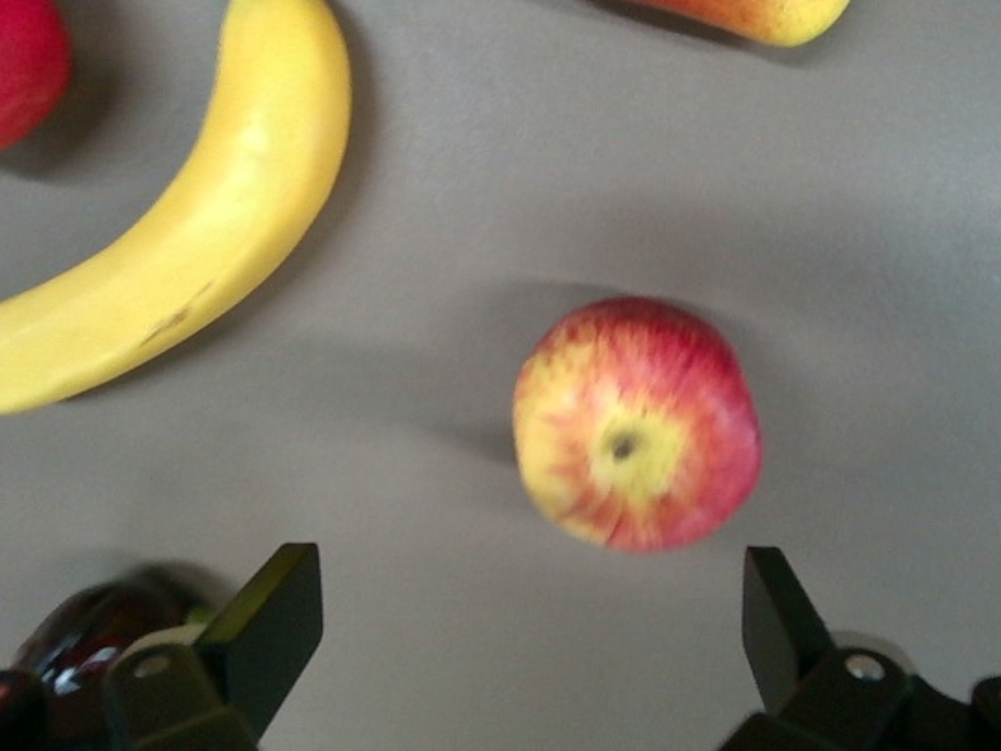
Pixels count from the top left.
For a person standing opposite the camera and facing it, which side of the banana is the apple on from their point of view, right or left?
left

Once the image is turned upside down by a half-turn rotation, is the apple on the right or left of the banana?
left

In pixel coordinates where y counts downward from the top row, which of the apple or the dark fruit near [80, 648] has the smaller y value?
the apple

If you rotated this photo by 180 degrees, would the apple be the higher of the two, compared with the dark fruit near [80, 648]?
no

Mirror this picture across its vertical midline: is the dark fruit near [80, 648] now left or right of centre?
right

